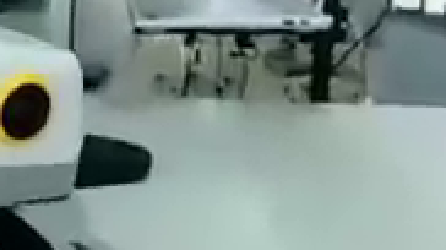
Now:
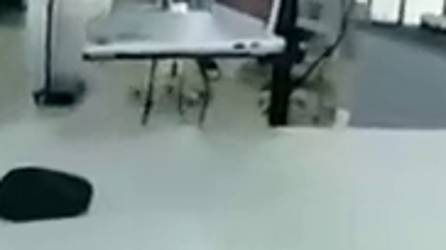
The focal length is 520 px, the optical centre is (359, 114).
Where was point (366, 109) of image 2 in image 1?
[395, 94]
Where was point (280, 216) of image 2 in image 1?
[337, 185]
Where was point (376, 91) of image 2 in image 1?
[404, 77]
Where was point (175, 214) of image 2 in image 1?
[234, 182]
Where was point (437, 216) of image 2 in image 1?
out of view
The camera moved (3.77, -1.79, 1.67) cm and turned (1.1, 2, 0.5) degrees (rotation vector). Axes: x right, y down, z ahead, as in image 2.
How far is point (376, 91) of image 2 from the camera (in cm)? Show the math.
Same point in image 1: (404, 77)
Lens distortion: small
Without the rotation = (404, 77) rotated by (-1.1, -2, -0.5) degrees = (385, 87)
Shift in x = 385 - 376 = 9 px, too small to triangulate
Depth by eye ≈ 318.4 cm
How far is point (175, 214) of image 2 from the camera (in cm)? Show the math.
Same point in image 1: (234, 182)
Lens distortion: too large to triangulate
Depth by eye ≈ 45.2 cm
